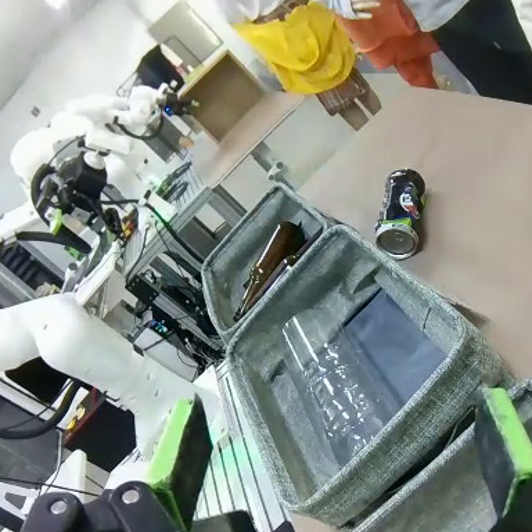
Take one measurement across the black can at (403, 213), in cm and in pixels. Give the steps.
Real size ≈ 5.3 cm
Edges: (381, 211), (421, 215)
Size in pixels = √((421 - 381)² + (215 - 211)²) = 40 px
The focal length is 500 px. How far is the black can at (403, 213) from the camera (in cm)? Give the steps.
Distance = focal length · real size / size in pixels = 500 · 5.3 / 40 = 66.2 cm
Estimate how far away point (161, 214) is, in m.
2.17
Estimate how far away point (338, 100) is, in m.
2.52
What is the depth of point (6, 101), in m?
4.08
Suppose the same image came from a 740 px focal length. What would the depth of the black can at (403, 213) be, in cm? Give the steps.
Distance = focal length · real size / size in pixels = 740 · 5.3 / 40 = 98.0 cm
